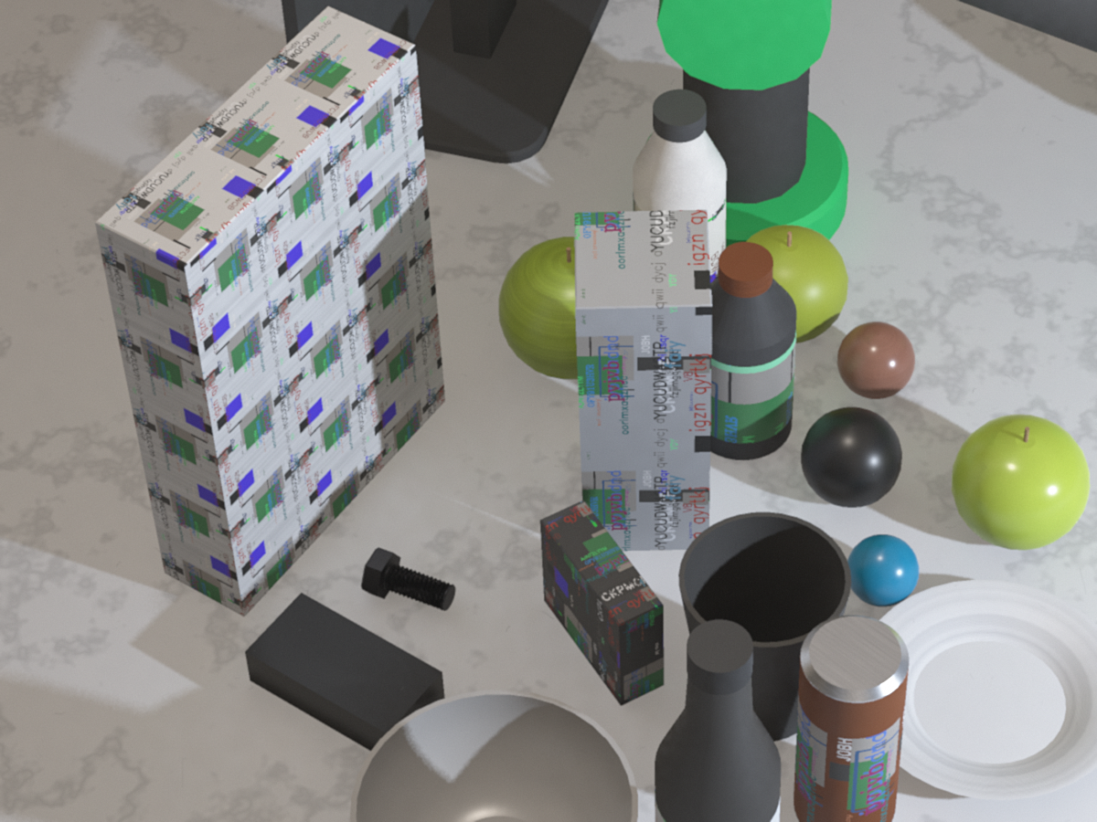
distance from the spot at pixel <314, 478> to the box located at <602, 602>	0.6 ft
the bottle located at <718, 739> distance from lens	4.7 ft
spatial distance the bottle located at <718, 739> to the ball located at <883, 570>	0.9 ft
estimated depth of the box located at <602, 602>	5.3 ft
the spot at pixel <314, 478> distance from lens	5.6 ft
the spot at pixel <986, 791> ↔ the spot at pixel <833, 321> distance	1.1 ft
